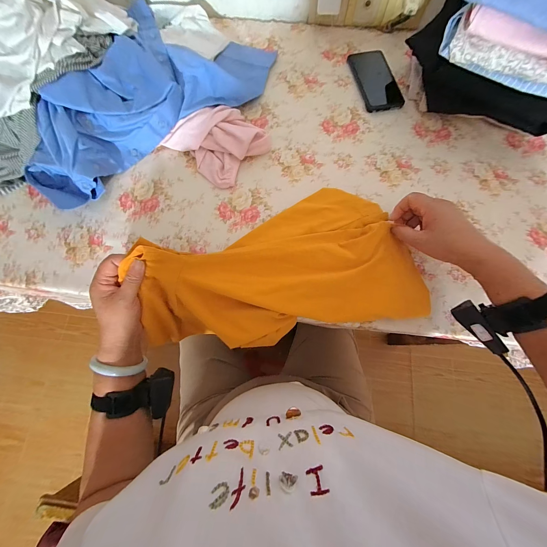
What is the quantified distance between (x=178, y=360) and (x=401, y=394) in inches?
38.81

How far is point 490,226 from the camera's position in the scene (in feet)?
1.42

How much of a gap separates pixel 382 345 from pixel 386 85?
0.99 m

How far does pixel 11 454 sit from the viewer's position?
38.31 inches

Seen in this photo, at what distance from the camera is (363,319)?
0.37 metres

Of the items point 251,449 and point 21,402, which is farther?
point 21,402

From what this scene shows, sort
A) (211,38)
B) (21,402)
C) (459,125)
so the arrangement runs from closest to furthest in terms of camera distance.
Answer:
(459,125) < (211,38) < (21,402)

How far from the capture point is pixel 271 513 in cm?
19.8

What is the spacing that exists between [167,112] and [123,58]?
149 millimetres

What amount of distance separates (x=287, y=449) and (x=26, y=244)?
543mm

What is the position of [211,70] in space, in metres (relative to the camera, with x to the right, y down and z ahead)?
(-0.123, -0.401, 0.476)

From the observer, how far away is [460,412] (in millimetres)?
1062

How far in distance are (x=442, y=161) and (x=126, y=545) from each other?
0.68 metres

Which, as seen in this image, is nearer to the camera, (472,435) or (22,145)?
(22,145)

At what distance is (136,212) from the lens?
17.56 inches

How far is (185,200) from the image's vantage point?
0.45 metres

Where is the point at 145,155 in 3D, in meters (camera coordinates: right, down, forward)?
(-0.255, -0.235, 0.479)

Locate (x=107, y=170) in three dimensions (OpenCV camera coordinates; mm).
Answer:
(-308, -190, 446)

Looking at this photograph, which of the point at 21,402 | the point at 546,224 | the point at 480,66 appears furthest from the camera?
the point at 21,402

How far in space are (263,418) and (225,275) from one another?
197 millimetres

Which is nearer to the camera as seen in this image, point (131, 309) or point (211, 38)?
point (131, 309)

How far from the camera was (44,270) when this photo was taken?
0.42 meters

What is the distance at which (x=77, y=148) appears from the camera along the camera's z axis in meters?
0.42
